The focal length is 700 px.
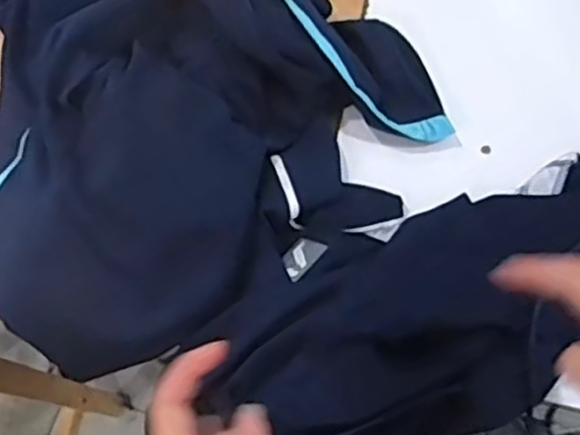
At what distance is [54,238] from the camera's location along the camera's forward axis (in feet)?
1.813

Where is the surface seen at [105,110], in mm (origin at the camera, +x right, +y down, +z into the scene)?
(-150, -85, 569)

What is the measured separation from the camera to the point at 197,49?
2.052 feet

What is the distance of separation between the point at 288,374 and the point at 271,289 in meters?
0.078

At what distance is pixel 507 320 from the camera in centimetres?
52.5

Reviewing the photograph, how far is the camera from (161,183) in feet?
1.816

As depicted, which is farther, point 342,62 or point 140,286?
point 342,62

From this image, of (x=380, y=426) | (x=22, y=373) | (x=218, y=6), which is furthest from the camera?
(x=22, y=373)

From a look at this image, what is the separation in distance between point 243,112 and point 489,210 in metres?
0.223

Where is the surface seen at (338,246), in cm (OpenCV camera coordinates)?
(4.0, 2.6, 58.9)

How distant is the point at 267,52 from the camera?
1.974 feet

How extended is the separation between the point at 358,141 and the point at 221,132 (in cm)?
13.0

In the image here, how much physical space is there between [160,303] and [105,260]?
0.181ft

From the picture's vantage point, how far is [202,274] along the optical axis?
21.93 inches

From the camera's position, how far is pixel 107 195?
548 mm

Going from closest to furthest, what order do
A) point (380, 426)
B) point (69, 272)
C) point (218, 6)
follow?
point (380, 426), point (69, 272), point (218, 6)

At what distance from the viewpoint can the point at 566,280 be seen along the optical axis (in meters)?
0.382

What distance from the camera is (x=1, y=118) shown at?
632mm

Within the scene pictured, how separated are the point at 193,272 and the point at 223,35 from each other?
21.0cm

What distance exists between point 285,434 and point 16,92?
387mm

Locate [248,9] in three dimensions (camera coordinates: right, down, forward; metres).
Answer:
(-0.036, -0.172, 0.608)

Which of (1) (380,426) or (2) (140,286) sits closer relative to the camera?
(1) (380,426)
